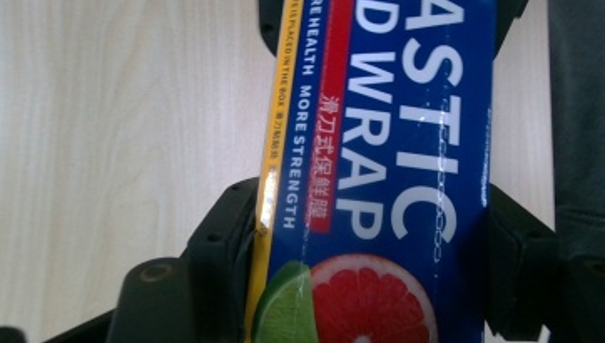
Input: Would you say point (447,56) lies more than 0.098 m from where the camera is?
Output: No.
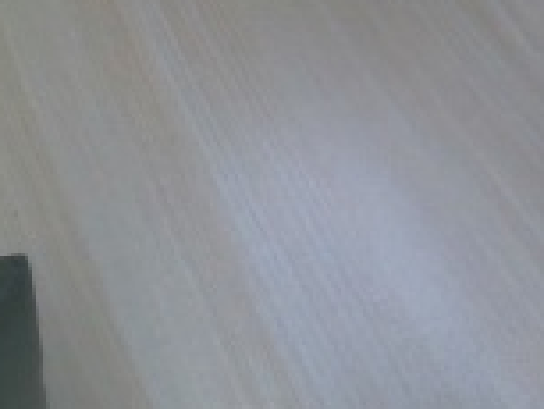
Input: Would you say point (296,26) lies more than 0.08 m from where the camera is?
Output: Yes.
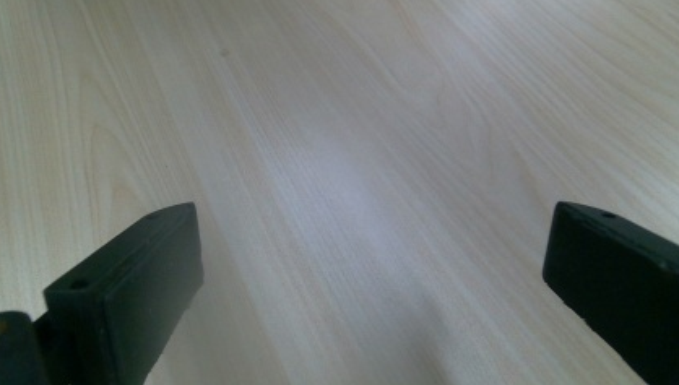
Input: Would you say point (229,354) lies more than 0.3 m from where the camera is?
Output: No.
